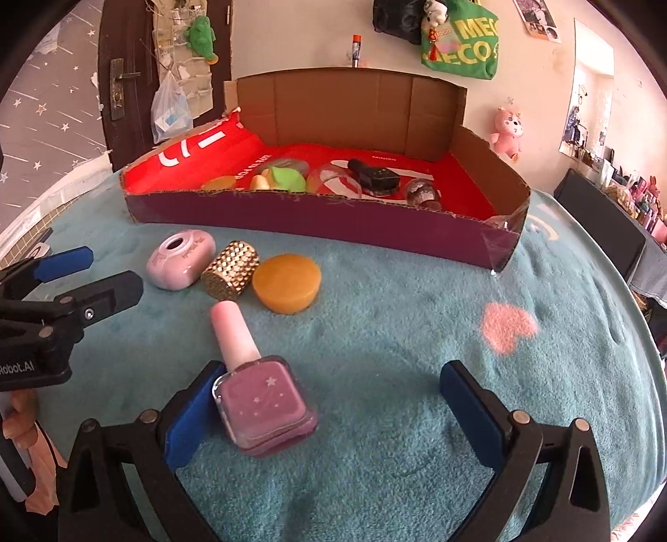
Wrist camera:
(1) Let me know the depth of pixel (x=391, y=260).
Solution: Around 17.4 cm.
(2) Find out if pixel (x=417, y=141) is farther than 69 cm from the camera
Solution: no
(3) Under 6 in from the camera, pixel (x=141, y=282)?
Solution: yes
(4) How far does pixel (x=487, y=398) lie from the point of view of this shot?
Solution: Around 7.3 cm.
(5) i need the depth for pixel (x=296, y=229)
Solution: 18.6 cm from the camera.
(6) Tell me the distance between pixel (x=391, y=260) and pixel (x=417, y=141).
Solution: Looks like 26.8 cm.
